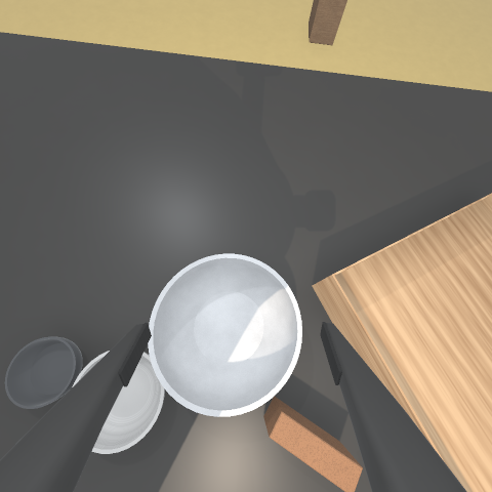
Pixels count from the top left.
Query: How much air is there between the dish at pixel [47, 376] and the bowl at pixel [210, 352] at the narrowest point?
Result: 8 cm.
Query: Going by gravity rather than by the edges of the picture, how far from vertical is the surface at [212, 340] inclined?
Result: 90 degrees.
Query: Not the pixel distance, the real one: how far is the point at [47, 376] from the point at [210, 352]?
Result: 16 cm.
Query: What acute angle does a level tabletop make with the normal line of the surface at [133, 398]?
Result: 90 degrees.
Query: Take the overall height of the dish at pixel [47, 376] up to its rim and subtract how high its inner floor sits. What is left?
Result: 2 cm.
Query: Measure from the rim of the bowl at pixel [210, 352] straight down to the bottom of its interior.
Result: 5 cm.
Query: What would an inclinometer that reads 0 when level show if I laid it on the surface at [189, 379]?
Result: 61 degrees.
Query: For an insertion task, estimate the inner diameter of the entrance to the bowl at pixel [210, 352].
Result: 13 cm.
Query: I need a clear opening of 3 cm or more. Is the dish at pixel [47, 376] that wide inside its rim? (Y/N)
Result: Y.
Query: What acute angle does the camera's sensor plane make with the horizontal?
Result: 19 degrees.
